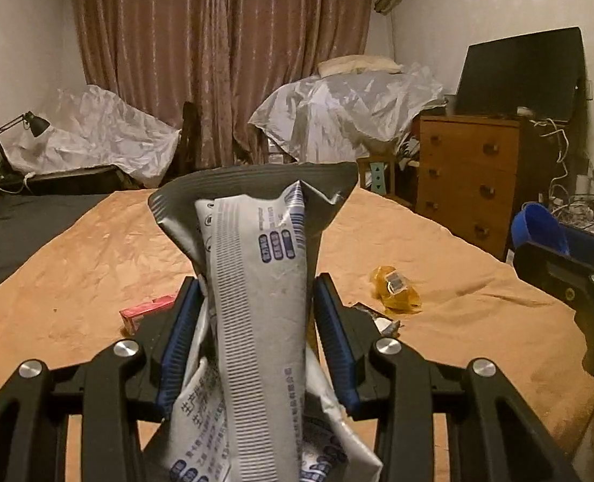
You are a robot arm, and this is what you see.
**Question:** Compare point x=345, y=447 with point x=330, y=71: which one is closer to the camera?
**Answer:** point x=345, y=447

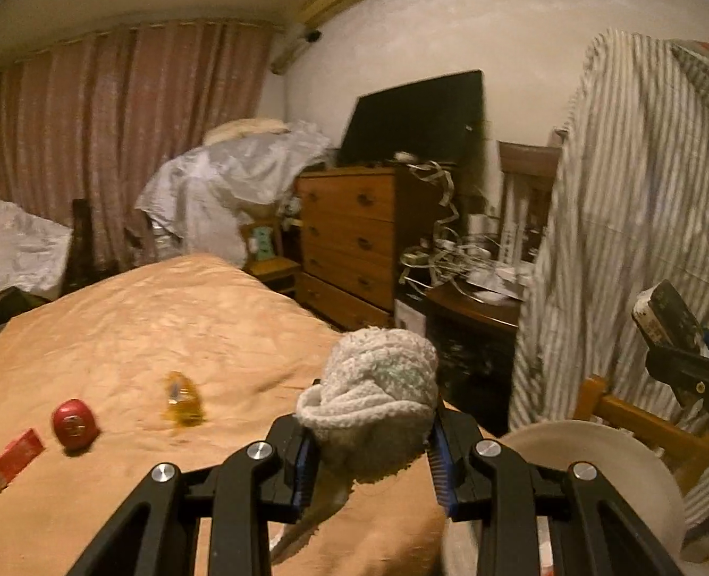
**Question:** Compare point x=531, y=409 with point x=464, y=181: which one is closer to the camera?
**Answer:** point x=531, y=409

